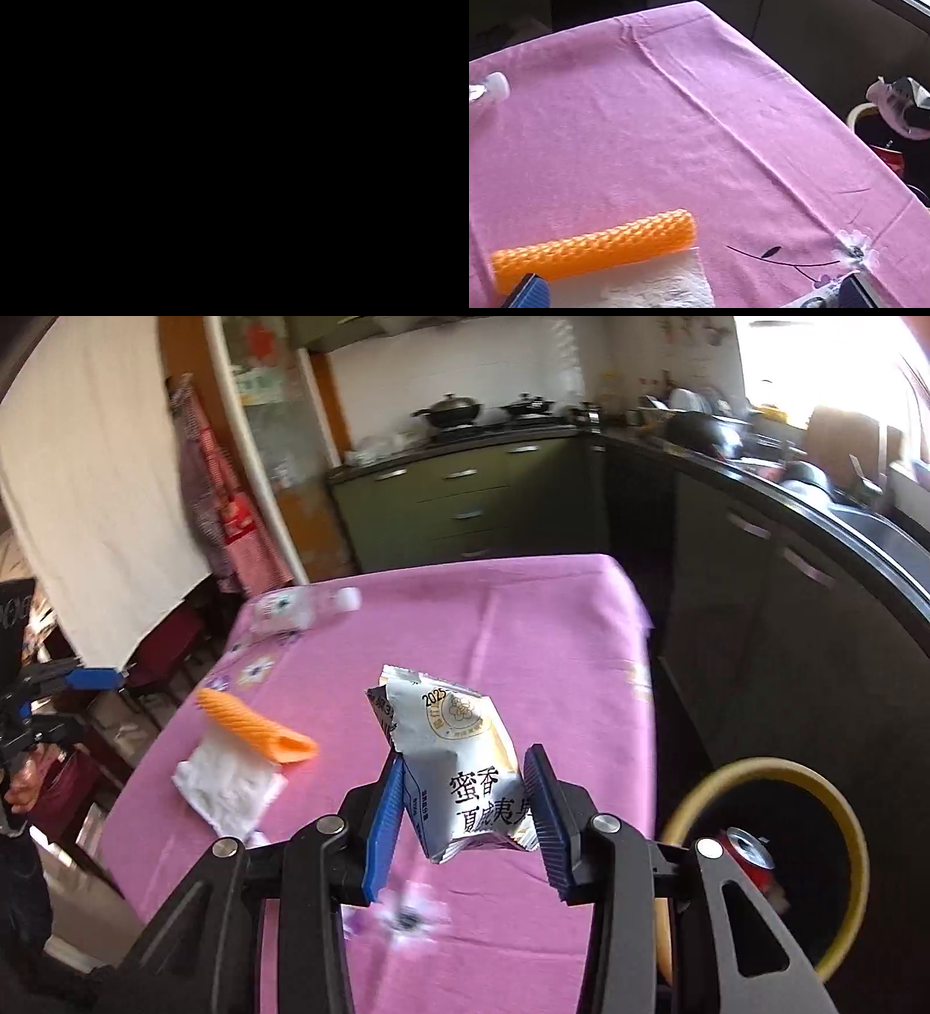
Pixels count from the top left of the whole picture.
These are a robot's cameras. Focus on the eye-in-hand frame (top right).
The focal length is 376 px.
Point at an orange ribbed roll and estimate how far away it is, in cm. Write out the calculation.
Pixel: (594, 250)
Edge pixels: (590, 233), (599, 270)
Size in pixels = sqrt((599 - 590)^2 + (270 - 233)^2) = 38 px
True size ≈ 2.5 cm
Depth = focal length * true size / size in pixels = 376 * 2.5 / 38 = 24.7 cm
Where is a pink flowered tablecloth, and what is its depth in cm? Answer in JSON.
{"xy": [636, 118], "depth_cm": 39.2}
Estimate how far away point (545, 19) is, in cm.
161.1
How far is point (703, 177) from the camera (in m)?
0.355
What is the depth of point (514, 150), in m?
0.341
